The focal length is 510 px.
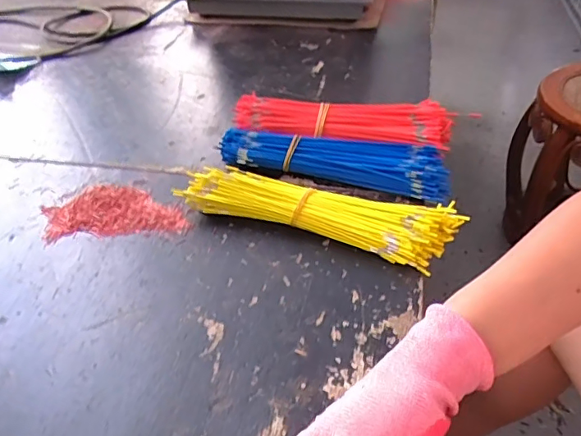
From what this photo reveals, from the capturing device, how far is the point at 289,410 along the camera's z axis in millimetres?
361

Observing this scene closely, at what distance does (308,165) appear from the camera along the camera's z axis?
548mm

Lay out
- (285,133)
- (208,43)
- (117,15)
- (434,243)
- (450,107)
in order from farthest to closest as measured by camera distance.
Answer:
(450,107), (117,15), (208,43), (285,133), (434,243)

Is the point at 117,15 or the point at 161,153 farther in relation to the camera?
the point at 117,15

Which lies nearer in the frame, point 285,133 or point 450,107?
point 285,133

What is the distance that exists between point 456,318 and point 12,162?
0.554 m

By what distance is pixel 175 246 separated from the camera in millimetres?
497

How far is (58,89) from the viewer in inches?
29.86

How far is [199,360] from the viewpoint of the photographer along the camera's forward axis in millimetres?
400

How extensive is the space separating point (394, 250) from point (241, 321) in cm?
14.5

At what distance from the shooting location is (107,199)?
0.548 meters

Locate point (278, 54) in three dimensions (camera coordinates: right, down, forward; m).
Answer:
(-0.018, -0.258, 0.807)

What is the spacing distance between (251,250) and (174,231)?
0.084m

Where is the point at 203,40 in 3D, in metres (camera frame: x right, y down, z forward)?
(-0.147, -0.300, 0.872)

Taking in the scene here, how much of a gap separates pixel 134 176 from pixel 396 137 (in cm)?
29.5

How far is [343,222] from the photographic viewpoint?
468 millimetres

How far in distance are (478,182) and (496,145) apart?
0.284 metres

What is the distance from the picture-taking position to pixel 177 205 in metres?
0.534

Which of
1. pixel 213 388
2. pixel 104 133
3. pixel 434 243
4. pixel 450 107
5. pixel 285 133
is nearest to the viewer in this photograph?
pixel 213 388

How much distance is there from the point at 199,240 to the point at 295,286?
0.113 meters

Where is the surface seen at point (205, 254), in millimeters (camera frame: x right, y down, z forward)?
(-79, 35, 486)

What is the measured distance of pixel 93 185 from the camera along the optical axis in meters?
0.571

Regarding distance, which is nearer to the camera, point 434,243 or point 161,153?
point 434,243
